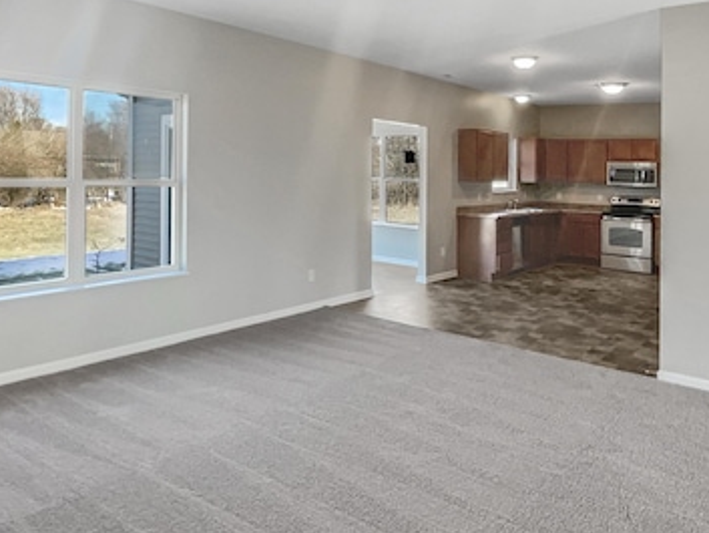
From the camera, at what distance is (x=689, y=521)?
8.62 ft

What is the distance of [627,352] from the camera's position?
17.3ft

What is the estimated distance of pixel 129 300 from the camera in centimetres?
499

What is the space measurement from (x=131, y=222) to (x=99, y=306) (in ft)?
2.61

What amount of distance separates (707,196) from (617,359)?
4.72 feet

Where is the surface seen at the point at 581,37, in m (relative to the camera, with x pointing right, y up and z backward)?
(2.03, 2.04, -5.76)

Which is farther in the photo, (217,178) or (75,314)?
(217,178)

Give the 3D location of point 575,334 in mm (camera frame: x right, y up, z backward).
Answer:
(2040, -640, -5868)

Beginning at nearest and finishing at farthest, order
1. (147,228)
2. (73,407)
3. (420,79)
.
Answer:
1. (73,407)
2. (147,228)
3. (420,79)

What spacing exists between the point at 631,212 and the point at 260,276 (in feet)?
21.7

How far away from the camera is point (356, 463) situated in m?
3.12

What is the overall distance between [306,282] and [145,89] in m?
2.46

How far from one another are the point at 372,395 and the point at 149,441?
1436 mm

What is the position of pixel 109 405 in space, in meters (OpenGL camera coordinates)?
(-1.51, -0.86, -3.87)

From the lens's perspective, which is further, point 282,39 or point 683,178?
point 282,39

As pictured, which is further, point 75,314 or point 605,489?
point 75,314

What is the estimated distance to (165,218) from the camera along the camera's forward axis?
17.6 feet

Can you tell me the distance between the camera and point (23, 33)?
166 inches

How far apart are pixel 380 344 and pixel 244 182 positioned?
76.5 inches

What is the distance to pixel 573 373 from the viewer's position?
4635 mm

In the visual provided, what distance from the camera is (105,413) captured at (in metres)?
3.74

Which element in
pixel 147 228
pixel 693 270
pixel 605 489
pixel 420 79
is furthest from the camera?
pixel 420 79

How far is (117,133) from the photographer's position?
5.03 m
